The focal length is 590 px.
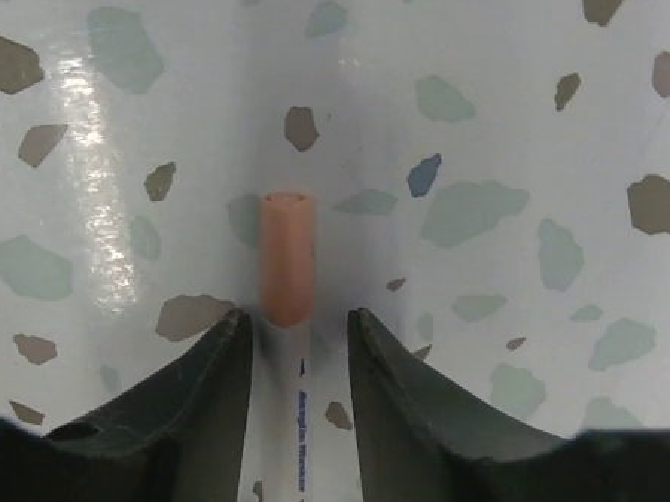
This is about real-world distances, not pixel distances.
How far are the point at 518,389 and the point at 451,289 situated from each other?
1.50 inches

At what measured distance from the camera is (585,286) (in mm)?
158

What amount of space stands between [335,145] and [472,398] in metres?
0.071

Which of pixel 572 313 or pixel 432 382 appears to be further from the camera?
pixel 572 313

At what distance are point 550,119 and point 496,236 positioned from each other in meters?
0.031

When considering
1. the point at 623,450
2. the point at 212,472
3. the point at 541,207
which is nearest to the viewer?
the point at 623,450

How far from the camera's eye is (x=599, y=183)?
0.486 feet

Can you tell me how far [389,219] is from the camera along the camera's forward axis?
14.6 centimetres

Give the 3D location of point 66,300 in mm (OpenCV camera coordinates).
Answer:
(-68, 12, 144)

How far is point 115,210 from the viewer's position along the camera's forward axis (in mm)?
138

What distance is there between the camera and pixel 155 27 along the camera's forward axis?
125 mm

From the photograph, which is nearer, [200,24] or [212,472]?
[212,472]

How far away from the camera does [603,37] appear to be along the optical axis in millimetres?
136

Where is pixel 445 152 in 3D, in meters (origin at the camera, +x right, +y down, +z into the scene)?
(0.026, -0.024, 0.141)

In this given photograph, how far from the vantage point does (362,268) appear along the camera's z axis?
0.150 m

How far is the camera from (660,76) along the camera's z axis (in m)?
0.140

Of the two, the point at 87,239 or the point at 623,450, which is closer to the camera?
the point at 623,450

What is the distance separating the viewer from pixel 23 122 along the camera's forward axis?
0.129 meters

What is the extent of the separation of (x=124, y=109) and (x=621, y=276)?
0.434 feet

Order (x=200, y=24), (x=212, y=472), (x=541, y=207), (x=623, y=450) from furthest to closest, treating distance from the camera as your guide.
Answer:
(x=541, y=207) > (x=200, y=24) > (x=212, y=472) > (x=623, y=450)

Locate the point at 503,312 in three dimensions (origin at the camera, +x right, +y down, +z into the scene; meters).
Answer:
(0.045, 0.016, 0.158)

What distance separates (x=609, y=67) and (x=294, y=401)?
0.112 m
